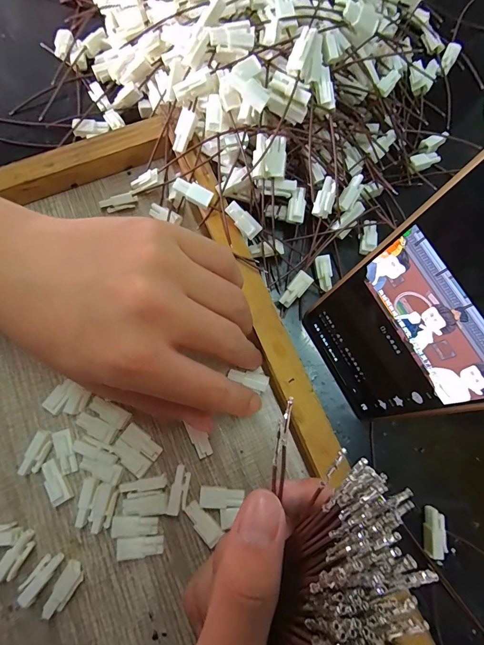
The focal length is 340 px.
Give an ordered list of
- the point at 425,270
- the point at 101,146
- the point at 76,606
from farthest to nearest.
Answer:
the point at 101,146
the point at 76,606
the point at 425,270

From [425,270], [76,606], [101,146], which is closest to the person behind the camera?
[425,270]

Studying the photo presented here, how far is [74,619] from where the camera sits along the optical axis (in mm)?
187

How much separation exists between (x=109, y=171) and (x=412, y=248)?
8.43 inches

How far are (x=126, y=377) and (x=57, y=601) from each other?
0.462 ft

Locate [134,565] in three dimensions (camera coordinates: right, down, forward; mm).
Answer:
(-61, 137, 193)

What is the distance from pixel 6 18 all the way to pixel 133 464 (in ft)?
1.261

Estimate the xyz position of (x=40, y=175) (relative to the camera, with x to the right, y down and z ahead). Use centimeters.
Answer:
(-13.7, -10.0, 23.3)

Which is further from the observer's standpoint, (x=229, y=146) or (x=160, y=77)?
(x=160, y=77)

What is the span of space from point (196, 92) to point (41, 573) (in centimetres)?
29.4

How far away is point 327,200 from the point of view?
0.731 feet

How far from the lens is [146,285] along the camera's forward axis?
5.42 inches

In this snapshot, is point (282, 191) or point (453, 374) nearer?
point (453, 374)

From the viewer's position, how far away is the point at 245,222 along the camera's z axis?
0.216 metres

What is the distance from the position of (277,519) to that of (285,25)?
0.274 meters

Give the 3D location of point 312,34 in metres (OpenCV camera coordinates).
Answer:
(0.040, -0.166, 0.197)

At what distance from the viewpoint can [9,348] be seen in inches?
8.75

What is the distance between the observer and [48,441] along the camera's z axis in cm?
20.1

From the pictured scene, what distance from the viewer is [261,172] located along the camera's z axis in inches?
8.44

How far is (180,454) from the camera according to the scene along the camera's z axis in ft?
0.681

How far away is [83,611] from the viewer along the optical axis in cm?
18.8

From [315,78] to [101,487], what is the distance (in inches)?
10.80

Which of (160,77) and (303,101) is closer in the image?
(303,101)
